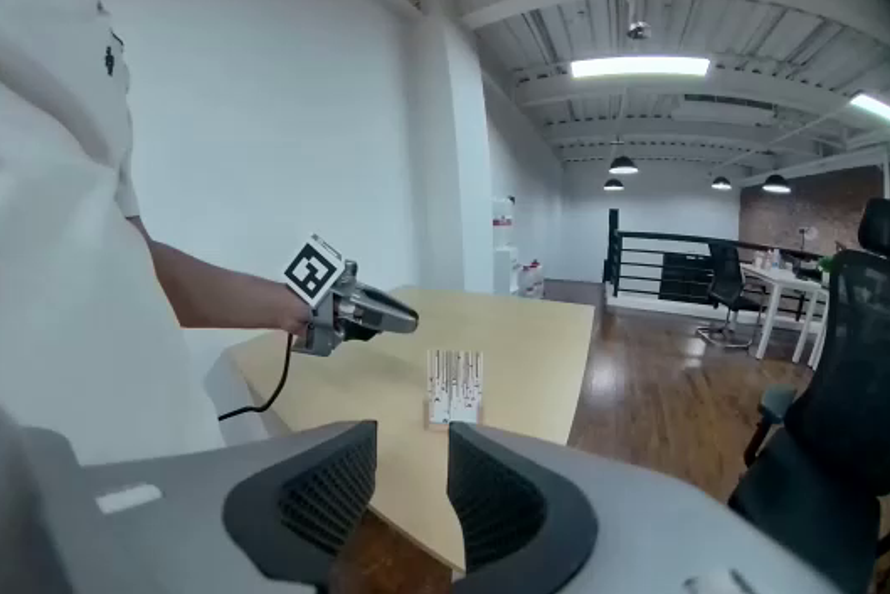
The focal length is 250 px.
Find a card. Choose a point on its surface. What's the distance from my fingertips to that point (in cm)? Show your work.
Where the fingertips would meet: pixel (396, 419), depth: about 10.7 cm
Card: pixel (456, 376), depth: about 42.5 cm
Forward = object depth - fingertip depth = 42.5 - 10.7 = 31.8 cm
Right of the fingertips: about 8.3 cm
Down from the fingertips: about 7.9 cm
Total distance = sqrt(forward^2 + right^2 + down^2) = sqrt(31.8^2 + 8.3^2 + 7.9^2) = 33.8 cm
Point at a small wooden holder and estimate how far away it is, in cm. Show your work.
Position in the image: (451, 413)
Opposite edges: (428, 387), (482, 387)
Apparent size = 482 - 428 = 54 px
Actual size: about 9.3 cm
Depth = focal length * actual size / apparent size = 250 * 9.3 / 54 = 43.1 cm
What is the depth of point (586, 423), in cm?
116.9
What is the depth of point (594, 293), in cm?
340.3
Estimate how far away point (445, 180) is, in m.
1.457
